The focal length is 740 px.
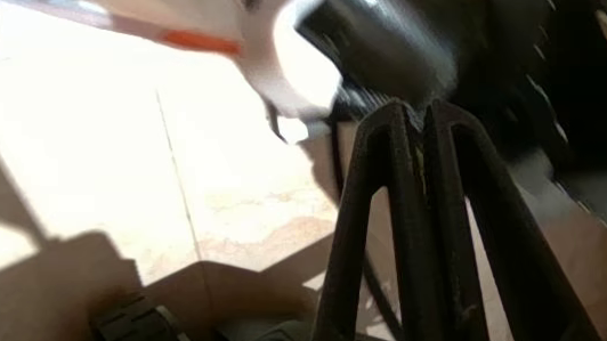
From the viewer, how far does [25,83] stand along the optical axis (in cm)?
65.2

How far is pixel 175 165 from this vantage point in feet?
2.502

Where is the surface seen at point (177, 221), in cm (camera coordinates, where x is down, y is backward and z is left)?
(5.3, -78.9, 13.2)

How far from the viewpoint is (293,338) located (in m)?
0.665

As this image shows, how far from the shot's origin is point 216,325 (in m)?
0.866

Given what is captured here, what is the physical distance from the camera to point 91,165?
71.3 cm

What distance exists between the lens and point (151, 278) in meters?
0.796

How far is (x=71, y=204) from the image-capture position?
2.349 feet

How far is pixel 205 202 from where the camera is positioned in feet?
2.615

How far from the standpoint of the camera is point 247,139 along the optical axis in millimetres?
797
